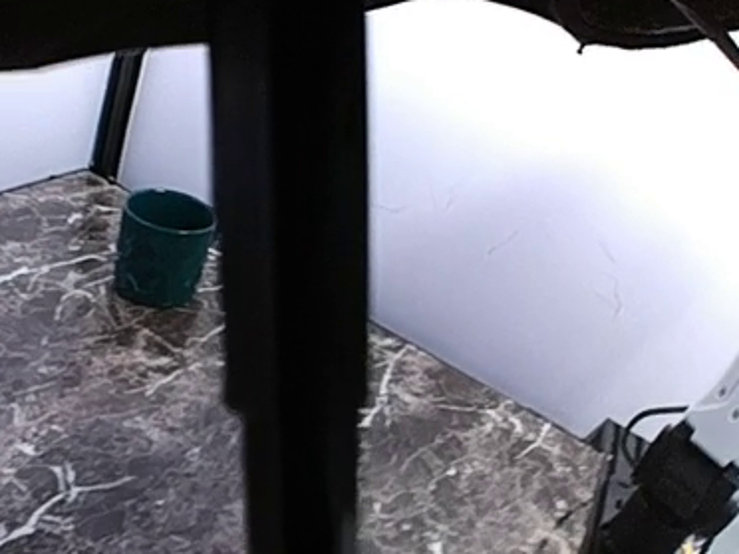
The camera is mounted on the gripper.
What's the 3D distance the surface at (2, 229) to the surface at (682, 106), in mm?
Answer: 696
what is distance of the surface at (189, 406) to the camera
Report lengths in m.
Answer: 0.510
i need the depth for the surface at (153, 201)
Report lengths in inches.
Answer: 24.7
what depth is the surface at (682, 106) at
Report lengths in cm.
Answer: 61.4
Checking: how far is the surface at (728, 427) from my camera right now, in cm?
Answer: 42.1
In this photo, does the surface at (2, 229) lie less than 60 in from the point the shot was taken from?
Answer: Yes.
